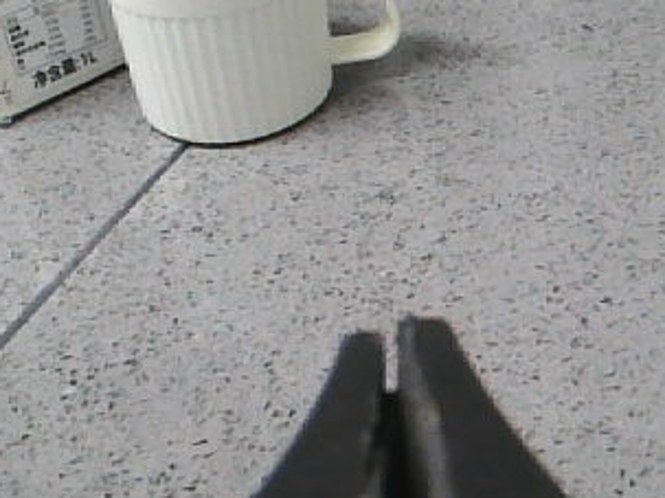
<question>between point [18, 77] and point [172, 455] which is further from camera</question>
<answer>Point [18, 77]</answer>
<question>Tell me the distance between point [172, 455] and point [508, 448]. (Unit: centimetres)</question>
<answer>21.0cm</answer>
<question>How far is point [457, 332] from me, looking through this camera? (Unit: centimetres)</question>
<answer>30.9cm</answer>
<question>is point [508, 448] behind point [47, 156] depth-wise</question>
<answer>No</answer>
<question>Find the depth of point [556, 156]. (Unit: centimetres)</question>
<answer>36.7cm</answer>
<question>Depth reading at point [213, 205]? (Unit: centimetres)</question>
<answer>36.8cm</answer>
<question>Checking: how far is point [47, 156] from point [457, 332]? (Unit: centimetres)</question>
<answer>17.9cm</answer>
